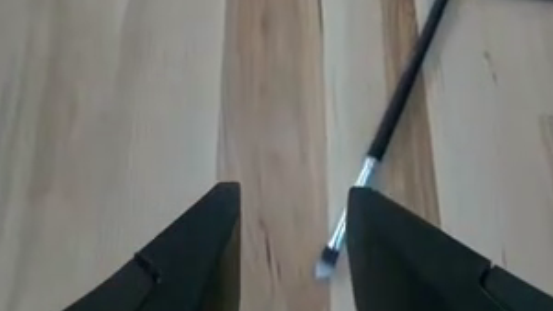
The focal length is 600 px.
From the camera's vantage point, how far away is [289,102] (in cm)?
24.8

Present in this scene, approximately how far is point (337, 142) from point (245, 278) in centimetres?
6.6

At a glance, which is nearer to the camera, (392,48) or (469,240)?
(469,240)

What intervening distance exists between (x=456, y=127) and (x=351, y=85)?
47 mm

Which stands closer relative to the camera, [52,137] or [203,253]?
[203,253]

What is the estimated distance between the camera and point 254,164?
23.5 cm

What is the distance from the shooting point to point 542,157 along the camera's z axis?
0.252 meters

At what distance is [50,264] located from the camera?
0.691 ft

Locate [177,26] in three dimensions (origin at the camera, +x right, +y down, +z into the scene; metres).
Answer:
(-0.044, -0.056, 0.256)

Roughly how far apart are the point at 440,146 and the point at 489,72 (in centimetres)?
4.6

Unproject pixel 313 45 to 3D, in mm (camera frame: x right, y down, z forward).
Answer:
(16, -49, 260)

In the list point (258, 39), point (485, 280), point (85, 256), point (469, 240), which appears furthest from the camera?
point (258, 39)

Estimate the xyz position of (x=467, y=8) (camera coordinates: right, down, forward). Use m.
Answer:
(0.089, -0.069, 0.279)

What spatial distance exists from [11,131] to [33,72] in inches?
1.07

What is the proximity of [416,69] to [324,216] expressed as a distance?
0.258 ft

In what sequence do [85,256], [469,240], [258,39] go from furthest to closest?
1. [258,39]
2. [469,240]
3. [85,256]

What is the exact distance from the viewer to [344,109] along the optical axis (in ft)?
0.819

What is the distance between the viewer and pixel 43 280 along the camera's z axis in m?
0.208

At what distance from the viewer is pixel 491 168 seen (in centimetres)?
24.7

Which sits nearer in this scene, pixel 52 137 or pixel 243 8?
pixel 52 137

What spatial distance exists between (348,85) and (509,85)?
0.072 meters

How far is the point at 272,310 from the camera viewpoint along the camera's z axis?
21.4 cm

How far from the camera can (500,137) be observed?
0.832ft
